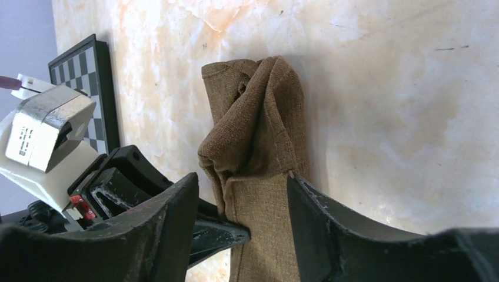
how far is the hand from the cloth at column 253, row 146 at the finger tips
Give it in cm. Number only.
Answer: 3.5
